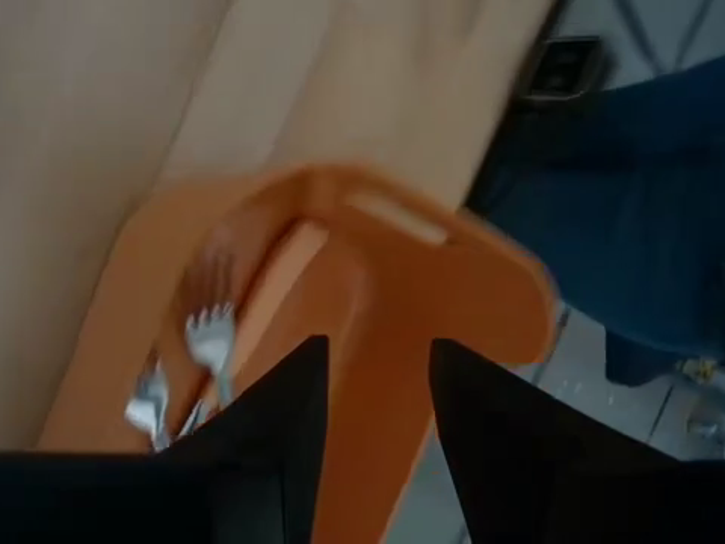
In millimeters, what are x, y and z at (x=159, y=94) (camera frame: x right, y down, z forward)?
(-90, -78, 212)

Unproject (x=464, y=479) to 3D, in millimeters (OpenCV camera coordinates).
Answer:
(17, 36, 85)

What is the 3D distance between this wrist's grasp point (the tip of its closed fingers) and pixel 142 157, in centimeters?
16.4

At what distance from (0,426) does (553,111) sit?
36.5 centimetres

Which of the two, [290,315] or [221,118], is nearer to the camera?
[221,118]

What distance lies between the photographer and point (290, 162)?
260 millimetres

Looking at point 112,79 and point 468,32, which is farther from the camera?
point 468,32

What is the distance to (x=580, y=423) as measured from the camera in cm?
6.7

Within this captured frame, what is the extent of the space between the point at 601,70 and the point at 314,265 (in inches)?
8.93

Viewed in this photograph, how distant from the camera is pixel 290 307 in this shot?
11.21 inches

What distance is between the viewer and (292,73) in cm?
24.7

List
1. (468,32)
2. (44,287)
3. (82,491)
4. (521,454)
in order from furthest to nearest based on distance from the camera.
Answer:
1. (468,32)
2. (44,287)
3. (521,454)
4. (82,491)

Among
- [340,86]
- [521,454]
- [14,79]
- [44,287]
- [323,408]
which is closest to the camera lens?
[521,454]

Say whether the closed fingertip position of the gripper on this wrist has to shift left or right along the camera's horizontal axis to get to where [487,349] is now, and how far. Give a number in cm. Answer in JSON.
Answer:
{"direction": "right", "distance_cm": 6.0}

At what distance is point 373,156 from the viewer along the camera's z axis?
0.29 meters

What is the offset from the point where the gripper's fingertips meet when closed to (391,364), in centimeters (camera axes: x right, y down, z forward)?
(1.2, 3.7, 19.2)

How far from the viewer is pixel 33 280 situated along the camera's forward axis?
20.1cm

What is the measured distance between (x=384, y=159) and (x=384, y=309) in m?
0.09

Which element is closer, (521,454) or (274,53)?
(521,454)

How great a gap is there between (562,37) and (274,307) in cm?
26.9

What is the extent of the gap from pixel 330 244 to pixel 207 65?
115 mm

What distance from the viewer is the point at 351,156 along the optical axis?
283mm

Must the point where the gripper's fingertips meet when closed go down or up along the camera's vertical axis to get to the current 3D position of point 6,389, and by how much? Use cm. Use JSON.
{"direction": "down", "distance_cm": 3.1}

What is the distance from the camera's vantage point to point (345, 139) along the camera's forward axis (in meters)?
0.28

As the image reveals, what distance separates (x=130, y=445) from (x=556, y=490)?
24.7cm

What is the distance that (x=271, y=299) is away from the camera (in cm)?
27.3

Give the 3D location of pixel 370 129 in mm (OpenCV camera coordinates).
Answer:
(4, -83, 286)
